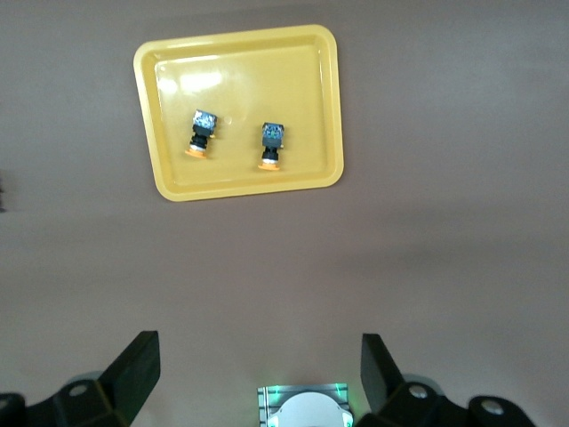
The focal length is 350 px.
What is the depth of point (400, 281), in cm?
68.3
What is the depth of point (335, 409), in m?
0.726
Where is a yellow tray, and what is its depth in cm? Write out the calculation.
Location: (252, 79)
Opposite edges: (145, 123), (339, 103)
Span in the image = √((339 - 145)² + (123 - 103)²) = 195 px
Actual span ≈ 33.3 cm
Distance from the camera = focal length × actual span / span in the image = 350 × 33.3 / 195 = 59.8 cm
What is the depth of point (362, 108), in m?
0.605
